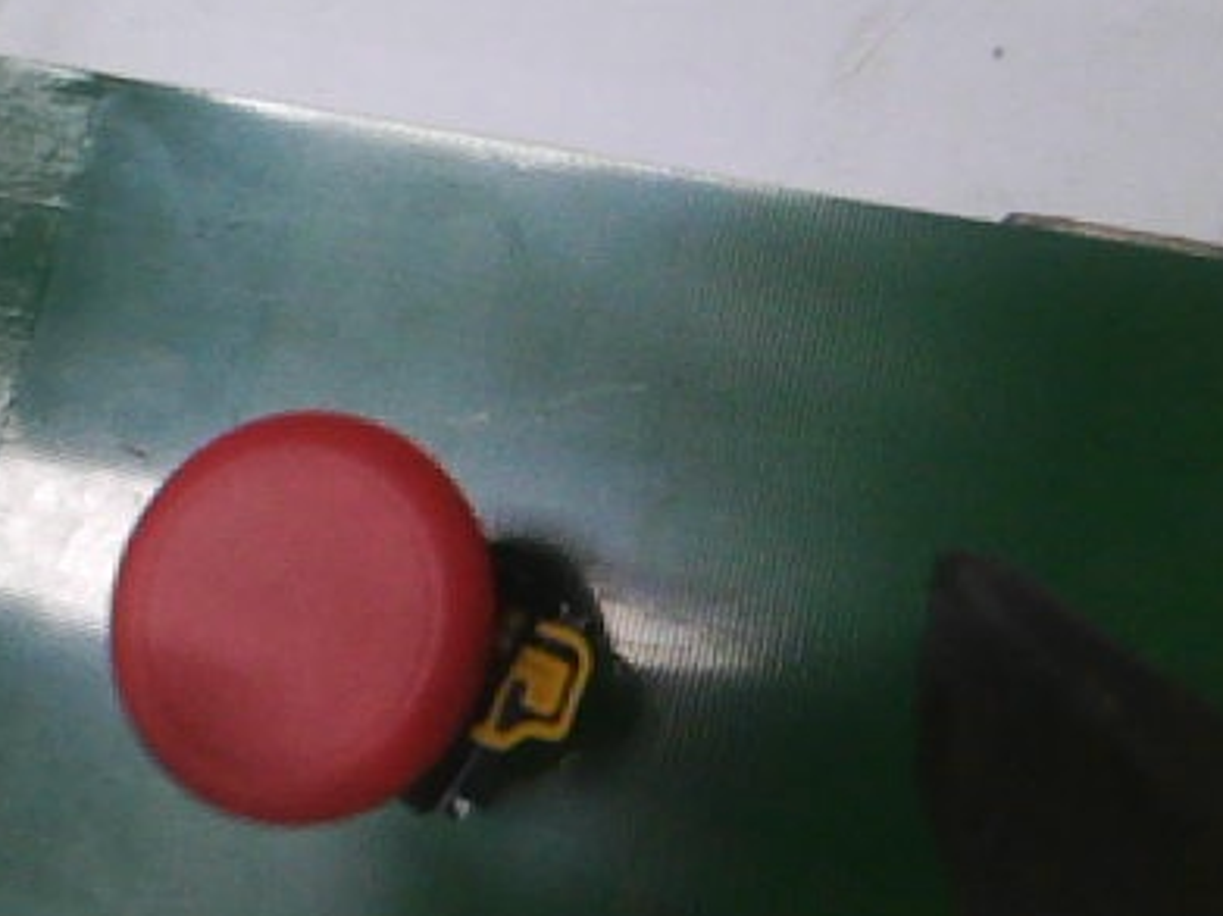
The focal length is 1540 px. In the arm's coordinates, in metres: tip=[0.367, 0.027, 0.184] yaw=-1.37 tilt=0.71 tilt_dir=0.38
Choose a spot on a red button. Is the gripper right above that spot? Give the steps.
Red button: pixel (304, 601)
Going straight down, the gripper lands at: (500, 716)
Gap right in the image ~ -0.016 m
Gap up in the image ~ 0.010 m
Image right, in the arm's axes = (cos(yaw), sin(yaw)) = (cos(-1.37), sin(-1.37)) = (0.199, -0.980)
Image up, in the arm's axes = (-sin(yaw), cos(yaw)) = (0.980, 0.199)
Move = gap right * image right + gap up * image up = -0.016 * (0.199, -0.980) + 0.010 * (0.980, 0.199) = (0.007, 0.018) m
Goal = tip + move = (0.367, 0.027) + (0.007, 0.018) = (0.374, 0.045) m
Length of the move = sqrt(0.007**2 + 0.018**2) = 0.019 m
Lined up (within 0.02 m)? 0.019 < 0.02, so yes
